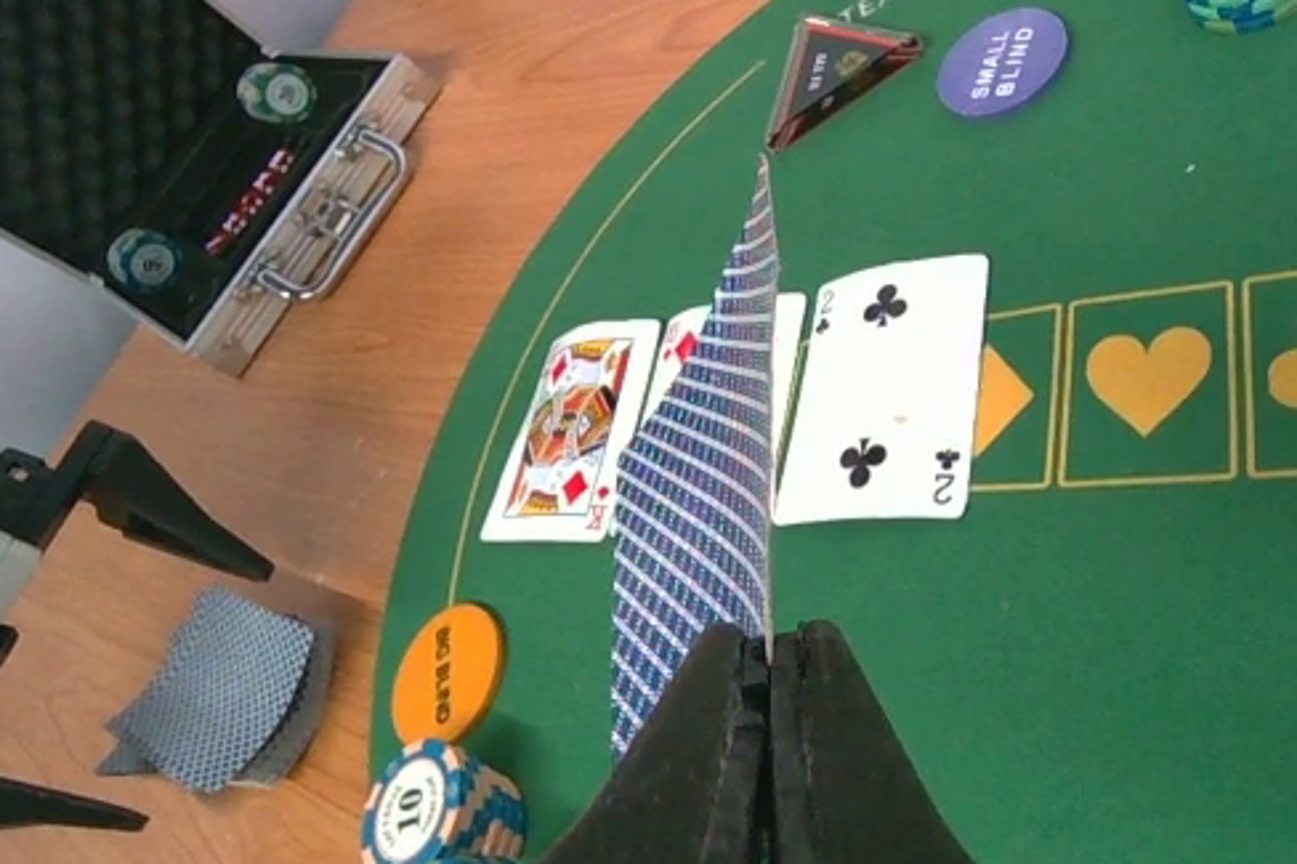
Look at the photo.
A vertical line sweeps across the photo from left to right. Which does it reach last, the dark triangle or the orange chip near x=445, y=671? The dark triangle
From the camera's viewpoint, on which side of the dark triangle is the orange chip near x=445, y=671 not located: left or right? Right
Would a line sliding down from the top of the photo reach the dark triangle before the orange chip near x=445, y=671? Yes
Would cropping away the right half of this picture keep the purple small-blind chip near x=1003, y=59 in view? No
